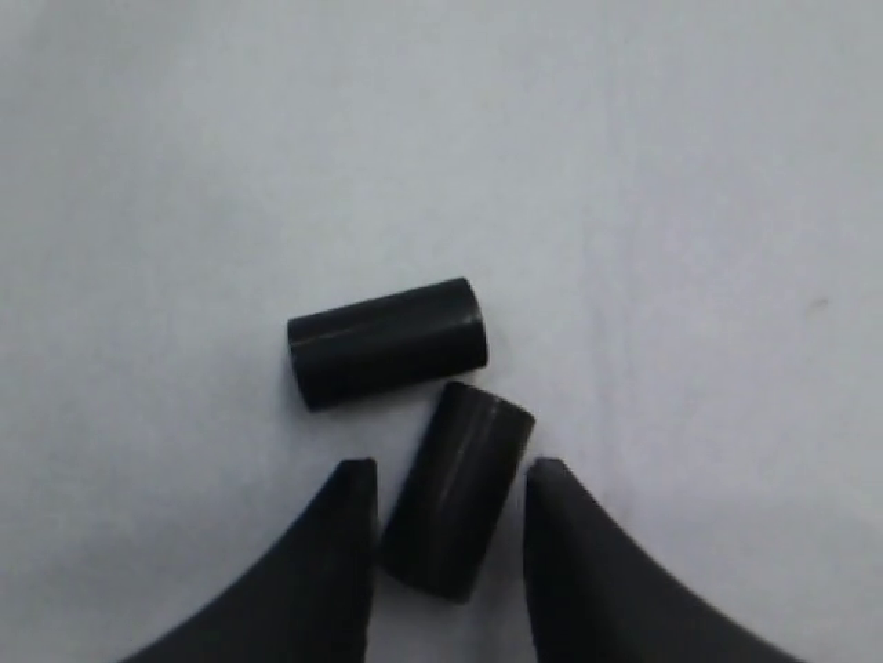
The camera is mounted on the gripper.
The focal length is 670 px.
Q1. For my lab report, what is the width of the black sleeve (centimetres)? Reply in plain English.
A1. For the black sleeve, the width is 1.8 centimeters.

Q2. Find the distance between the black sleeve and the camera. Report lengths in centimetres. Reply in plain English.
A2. From where the picture was taken, the black sleeve is about 11.9 centimeters away.

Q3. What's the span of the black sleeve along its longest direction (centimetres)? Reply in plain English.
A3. The longest visible dimension of the black sleeve is 3.5 centimeters.

